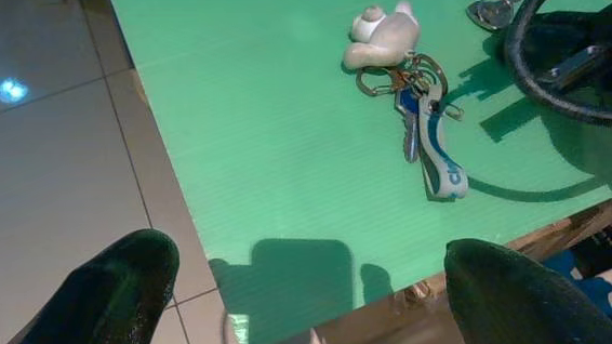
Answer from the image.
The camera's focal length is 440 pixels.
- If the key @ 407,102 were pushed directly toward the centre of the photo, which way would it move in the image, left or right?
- left
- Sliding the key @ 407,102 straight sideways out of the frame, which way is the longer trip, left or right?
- left
